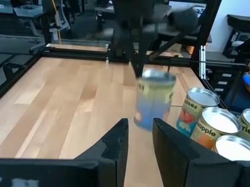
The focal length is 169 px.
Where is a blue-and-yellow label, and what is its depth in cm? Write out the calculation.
Location: (154, 99)
Edge pixels: (136, 104), (169, 108)
Size in the image = √((169 - 136)² + (108 - 104)²) = 33 px
Real size ≈ 6.1 cm
Distance from the camera = focal length × real size / size in the image = 169 × 6.1 / 33 = 31.2 cm
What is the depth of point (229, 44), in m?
3.18
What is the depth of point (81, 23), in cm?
26.1
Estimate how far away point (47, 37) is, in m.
2.13
